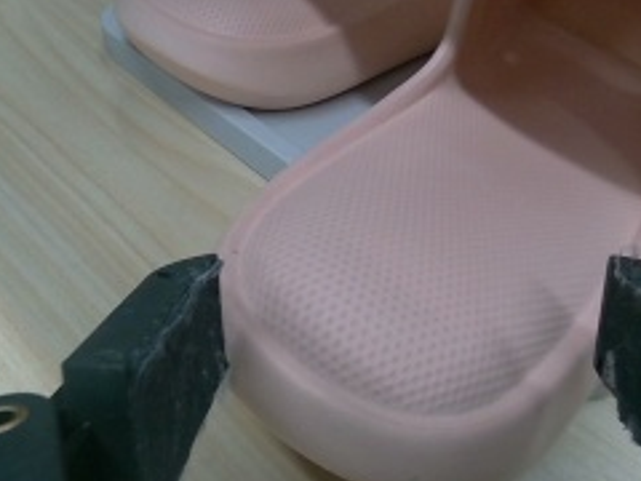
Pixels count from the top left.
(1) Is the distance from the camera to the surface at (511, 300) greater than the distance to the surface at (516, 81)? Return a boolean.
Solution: false
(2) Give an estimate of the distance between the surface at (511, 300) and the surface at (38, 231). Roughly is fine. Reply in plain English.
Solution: As the crow flies, the surface at (511, 300) to the surface at (38, 231) is 5 inches.
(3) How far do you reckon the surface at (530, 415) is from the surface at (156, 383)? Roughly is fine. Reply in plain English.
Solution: The real-world distance between the surface at (530, 415) and the surface at (156, 383) is approximately 3 inches.
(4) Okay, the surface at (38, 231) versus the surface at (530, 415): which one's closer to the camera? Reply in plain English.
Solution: Looking at the surface at (38, 231) and the surface at (530, 415), the camera sits closer to the surface at (530, 415).
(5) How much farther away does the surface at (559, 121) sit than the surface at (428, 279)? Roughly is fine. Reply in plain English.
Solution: Compared with the surface at (428, 279), the surface at (559, 121) is farther from the lens by 2 inches.
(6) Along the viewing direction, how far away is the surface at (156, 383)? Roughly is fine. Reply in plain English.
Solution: The surface at (156, 383) has a depth from the camera of 3 inches.
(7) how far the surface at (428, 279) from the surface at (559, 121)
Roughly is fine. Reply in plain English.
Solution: The 3D distance between the surface at (428, 279) and the surface at (559, 121) comes to 3 inches.
